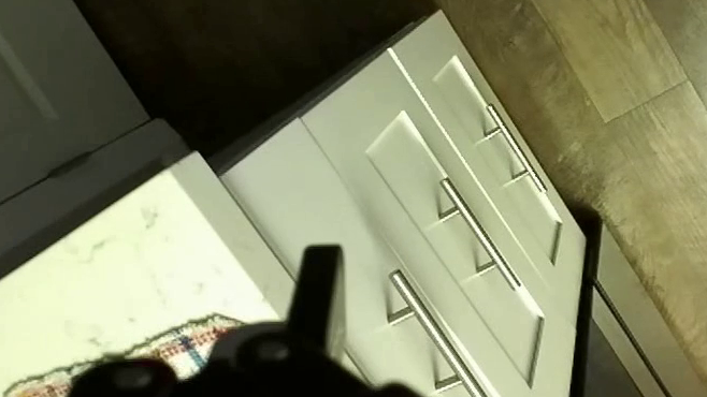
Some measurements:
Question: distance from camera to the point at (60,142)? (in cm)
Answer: 132.9cm

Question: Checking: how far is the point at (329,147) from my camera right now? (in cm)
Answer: 74.3cm

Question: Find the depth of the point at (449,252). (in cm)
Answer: 84.8cm

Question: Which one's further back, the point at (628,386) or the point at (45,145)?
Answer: The point at (45,145)

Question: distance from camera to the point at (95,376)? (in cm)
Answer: 10.9cm

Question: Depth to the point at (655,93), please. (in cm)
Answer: 127.9cm

